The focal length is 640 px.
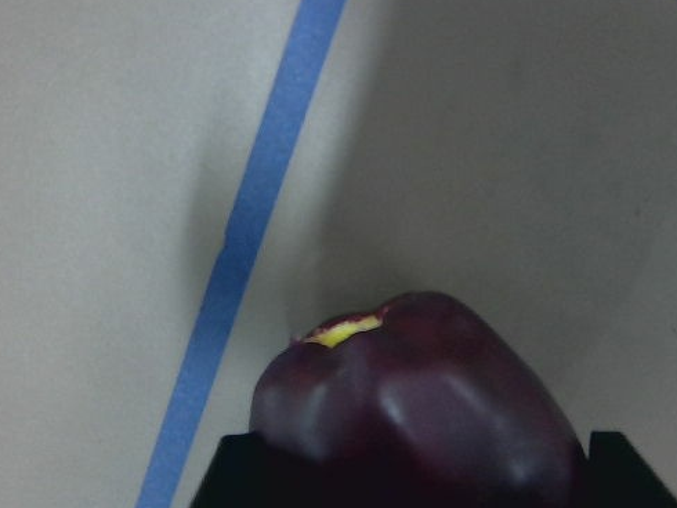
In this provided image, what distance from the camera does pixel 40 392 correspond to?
0.613 ft

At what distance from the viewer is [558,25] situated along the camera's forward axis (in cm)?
14.6

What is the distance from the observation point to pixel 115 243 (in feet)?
0.555

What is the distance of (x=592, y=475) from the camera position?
143 mm

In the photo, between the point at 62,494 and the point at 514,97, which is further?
the point at 62,494

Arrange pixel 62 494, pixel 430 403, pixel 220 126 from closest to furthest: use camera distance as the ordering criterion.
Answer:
pixel 430 403
pixel 220 126
pixel 62 494

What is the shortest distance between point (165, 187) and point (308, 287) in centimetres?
4.5

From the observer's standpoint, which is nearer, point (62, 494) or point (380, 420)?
point (380, 420)

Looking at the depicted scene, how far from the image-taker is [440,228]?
0.166m

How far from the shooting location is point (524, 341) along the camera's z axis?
177 mm

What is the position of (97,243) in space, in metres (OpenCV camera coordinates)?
(-0.062, -0.003, 0.169)

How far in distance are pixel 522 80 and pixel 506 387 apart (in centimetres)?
7.2

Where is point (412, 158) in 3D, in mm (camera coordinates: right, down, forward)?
(18, -24, 159)

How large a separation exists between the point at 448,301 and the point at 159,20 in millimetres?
97

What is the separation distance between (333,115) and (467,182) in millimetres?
38

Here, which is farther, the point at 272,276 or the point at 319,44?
the point at 272,276

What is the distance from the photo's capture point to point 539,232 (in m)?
0.165

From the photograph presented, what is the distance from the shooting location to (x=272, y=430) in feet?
0.490

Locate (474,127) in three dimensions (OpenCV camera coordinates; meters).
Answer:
(0.034, -0.031, 0.155)

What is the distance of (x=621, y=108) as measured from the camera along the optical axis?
0.500 feet

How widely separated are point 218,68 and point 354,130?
3.5cm

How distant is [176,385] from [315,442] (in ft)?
0.195

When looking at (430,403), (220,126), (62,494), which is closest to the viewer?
(430,403)
